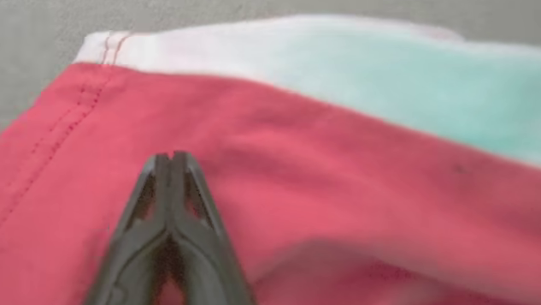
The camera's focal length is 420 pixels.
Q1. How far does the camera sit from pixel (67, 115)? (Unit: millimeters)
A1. I'd estimate 112 millimeters.

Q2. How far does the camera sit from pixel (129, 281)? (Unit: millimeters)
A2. I'd estimate 66 millimeters.

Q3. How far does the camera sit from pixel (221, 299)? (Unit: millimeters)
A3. I'd estimate 66 millimeters.

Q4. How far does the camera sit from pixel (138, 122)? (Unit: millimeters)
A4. I'd estimate 112 millimeters.

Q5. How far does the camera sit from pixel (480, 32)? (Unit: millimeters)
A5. I'd estimate 216 millimeters.

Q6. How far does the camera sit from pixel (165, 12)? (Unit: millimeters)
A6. I'd estimate 202 millimeters.

